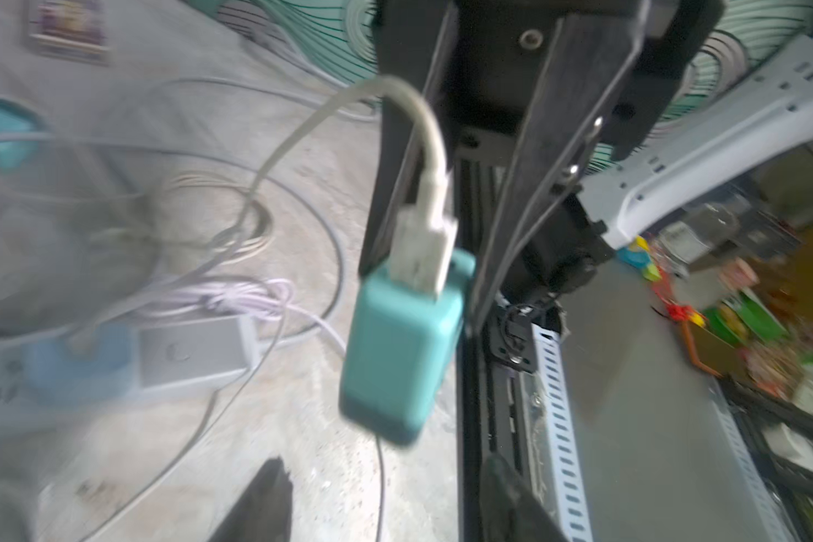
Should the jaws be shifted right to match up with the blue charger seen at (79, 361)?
no

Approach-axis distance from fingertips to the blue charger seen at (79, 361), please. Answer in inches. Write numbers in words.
four inches

